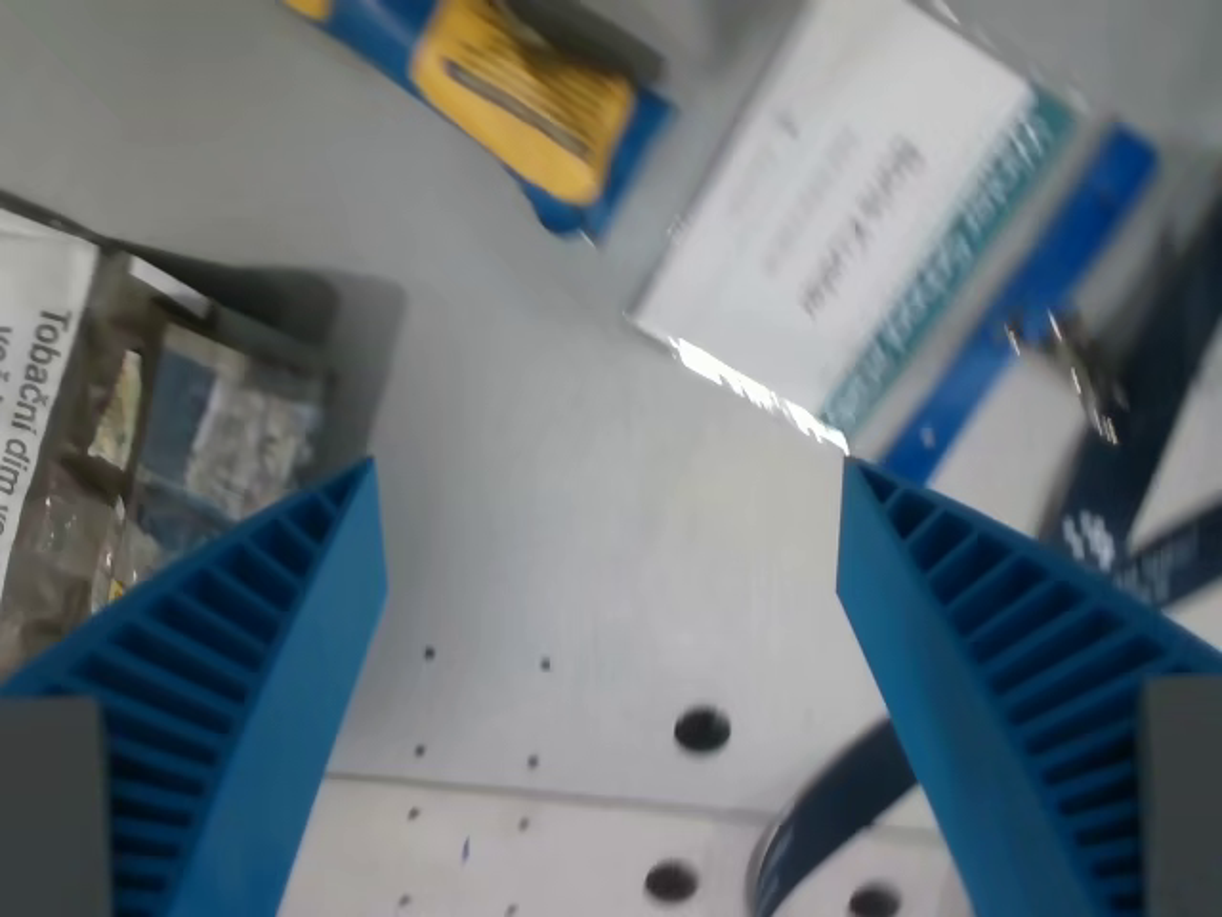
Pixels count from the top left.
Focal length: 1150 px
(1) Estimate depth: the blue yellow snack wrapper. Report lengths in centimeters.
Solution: 26.6
